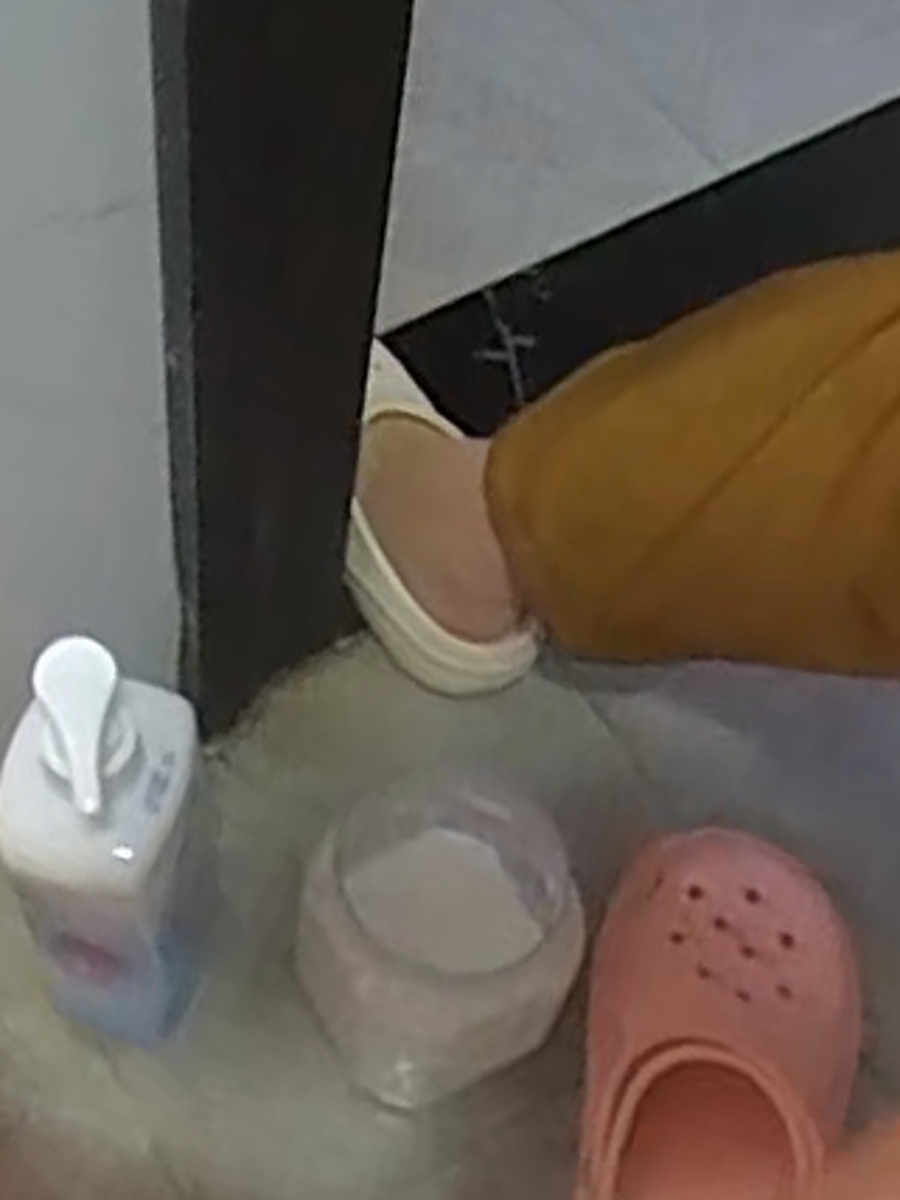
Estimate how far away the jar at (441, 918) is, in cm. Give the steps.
Edge pixels: (430, 770), (430, 1106)
Physical size ≈ 14.4 cm
Size in the image = 1106 − 770 = 336 px
Focal length ≈ 1710 px
Depth = focal length × physical size / size in the image = 1710 × 14.4 / 336 = 73.3 cm
